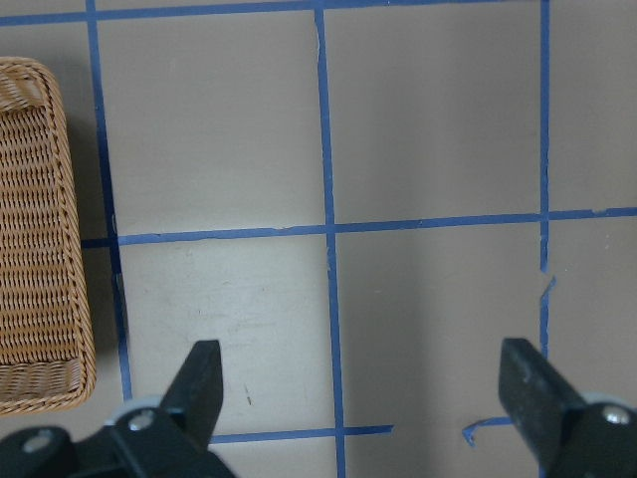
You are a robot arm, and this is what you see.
Question: Give me the range from the camera to the spot at x=140, y=116.
a) 40.3 inches b) 9.5 inches c) 4.6 inches d) 19.5 inches
Answer: d

Question: Could you estimate how far the spot at x=292, y=122 is from the camera?
a) 9.6 inches b) 19.7 inches
Answer: b

Question: does the spot at x=89, y=79 exceed 9 inches in distance from the camera
a) No b) Yes
Answer: b

Question: In this picture, how far from the camera is the spot at x=236, y=234?
a) 20.2 inches b) 35.1 inches c) 61.0 inches
Answer: a

Question: So how far is the spot at x=292, y=122 from the spot at x=600, y=59?
a) 24.9 inches b) 13.4 inches
Answer: b

